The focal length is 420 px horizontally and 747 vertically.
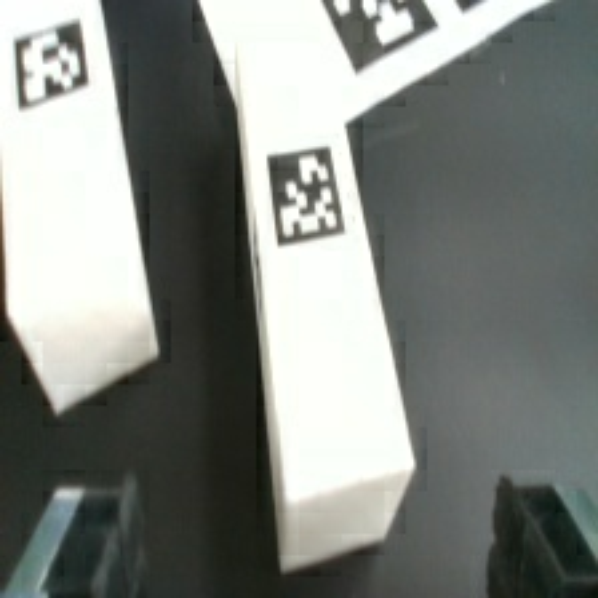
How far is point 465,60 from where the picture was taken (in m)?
0.188

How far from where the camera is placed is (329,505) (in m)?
0.094

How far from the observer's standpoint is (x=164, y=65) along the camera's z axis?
0.176m

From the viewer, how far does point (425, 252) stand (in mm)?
152

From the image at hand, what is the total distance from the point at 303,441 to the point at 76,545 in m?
0.044

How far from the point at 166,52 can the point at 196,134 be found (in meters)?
0.031

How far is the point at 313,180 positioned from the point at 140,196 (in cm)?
7.0

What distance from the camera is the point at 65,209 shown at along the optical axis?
11.0cm

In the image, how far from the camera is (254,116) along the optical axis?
127 mm

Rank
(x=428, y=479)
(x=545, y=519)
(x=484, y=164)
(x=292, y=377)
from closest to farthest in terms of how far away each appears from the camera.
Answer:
(x=545, y=519) < (x=292, y=377) < (x=428, y=479) < (x=484, y=164)

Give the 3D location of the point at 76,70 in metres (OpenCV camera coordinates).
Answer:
(-0.068, -0.038, 0.127)

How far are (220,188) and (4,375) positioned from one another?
0.247ft

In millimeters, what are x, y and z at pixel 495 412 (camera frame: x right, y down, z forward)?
(61, 21, 133)

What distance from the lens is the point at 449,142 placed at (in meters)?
0.171

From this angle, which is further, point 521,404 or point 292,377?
point 521,404

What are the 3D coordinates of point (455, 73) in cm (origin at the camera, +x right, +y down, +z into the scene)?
(6.6, -5.4, 18.5)

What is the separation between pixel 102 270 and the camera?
4.25 inches

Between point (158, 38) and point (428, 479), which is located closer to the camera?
point (428, 479)

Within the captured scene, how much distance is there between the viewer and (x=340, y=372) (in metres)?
0.099

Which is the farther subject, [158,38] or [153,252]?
[158,38]

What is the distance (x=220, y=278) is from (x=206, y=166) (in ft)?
0.099

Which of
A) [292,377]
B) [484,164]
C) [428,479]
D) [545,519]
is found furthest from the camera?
[484,164]
